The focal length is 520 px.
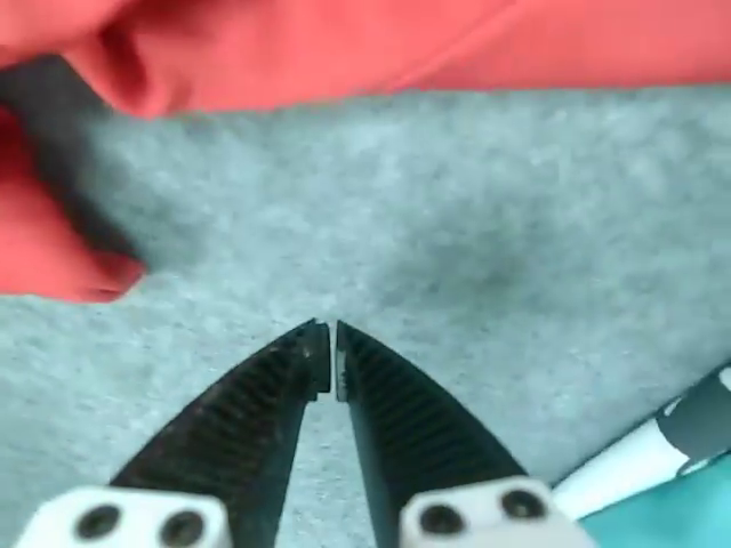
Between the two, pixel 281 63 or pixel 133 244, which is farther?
pixel 133 244

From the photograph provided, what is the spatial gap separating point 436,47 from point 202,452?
83 millimetres

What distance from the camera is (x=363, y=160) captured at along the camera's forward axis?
116mm

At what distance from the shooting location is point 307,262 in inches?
5.24

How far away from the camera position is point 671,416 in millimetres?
145

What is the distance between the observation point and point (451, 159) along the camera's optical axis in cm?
11.4

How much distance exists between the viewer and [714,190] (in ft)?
0.371

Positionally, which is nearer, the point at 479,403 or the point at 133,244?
the point at 133,244

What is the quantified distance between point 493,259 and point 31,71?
0.367 ft

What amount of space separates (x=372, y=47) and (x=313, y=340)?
6.5 cm

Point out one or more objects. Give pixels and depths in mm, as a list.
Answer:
- red shirt (287,46): 95 mm

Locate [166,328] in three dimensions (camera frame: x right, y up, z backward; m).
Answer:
(-0.056, -0.018, -0.151)

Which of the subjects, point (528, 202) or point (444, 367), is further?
point (444, 367)

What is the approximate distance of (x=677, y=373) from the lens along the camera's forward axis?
0.144 meters

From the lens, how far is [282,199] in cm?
12.3

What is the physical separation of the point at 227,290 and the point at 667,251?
0.362 feet

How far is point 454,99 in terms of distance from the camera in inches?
4.20

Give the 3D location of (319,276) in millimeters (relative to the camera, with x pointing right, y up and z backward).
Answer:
(-10, -2, -136)
